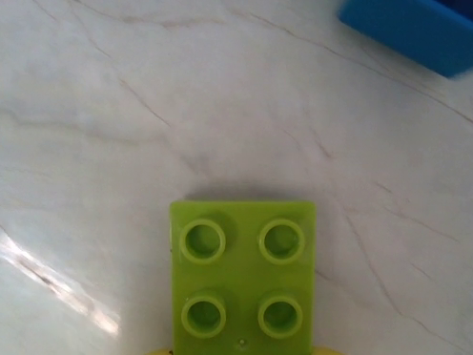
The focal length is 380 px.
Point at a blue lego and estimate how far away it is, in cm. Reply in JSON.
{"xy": [451, 35], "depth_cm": 7.1}
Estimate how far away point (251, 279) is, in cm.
8.1
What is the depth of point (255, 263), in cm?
8.1
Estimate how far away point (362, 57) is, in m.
0.089
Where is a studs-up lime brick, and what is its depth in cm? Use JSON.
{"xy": [243, 255], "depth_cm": 8.1}
